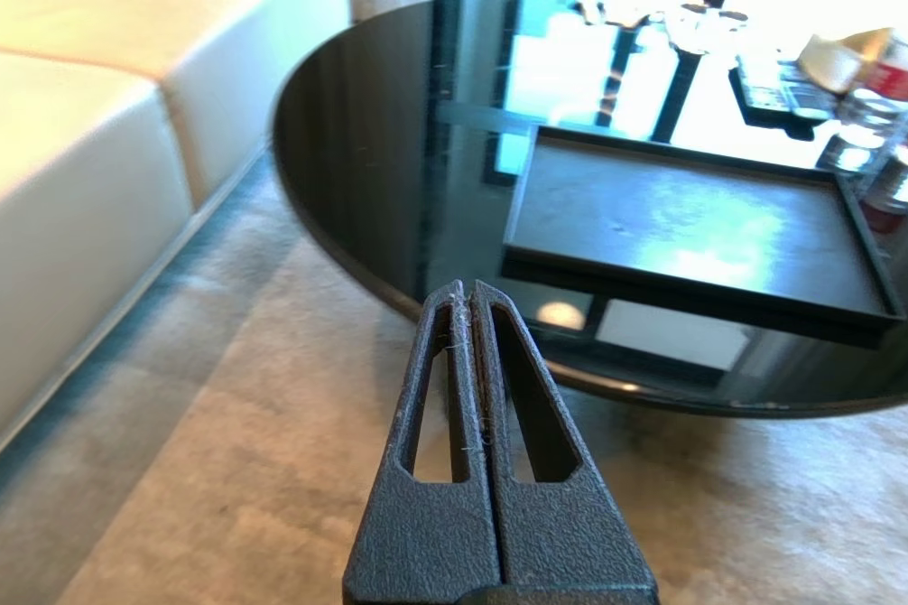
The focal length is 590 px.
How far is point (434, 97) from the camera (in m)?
0.789
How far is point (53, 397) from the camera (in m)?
0.982
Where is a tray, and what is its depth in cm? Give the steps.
Position in the image: (715, 236)
Endpoints: (515, 194), (884, 266)
Span in pixels = √((884 − 515)² + (266 − 194)²) = 376 px
Actual span ≈ 36.1 cm
Depth = focal length × actual span / span in pixels = 590 × 36.1 / 376 = 56.6 cm
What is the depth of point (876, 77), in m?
0.703
